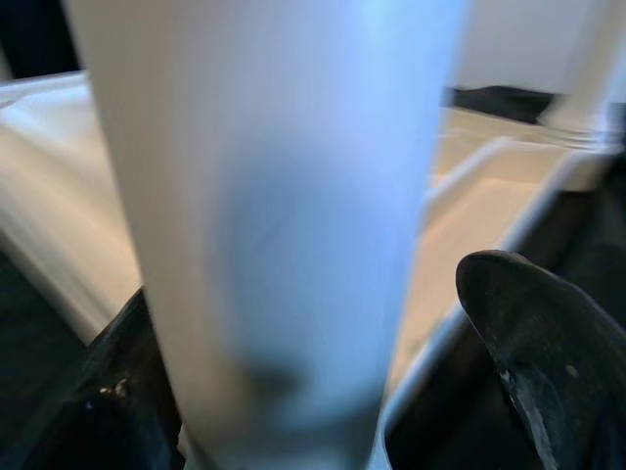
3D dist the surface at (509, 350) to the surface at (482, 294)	1.4 cm
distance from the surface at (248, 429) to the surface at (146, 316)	2.5 cm
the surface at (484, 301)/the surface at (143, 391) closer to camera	the surface at (143, 391)
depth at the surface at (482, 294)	8.8 cm
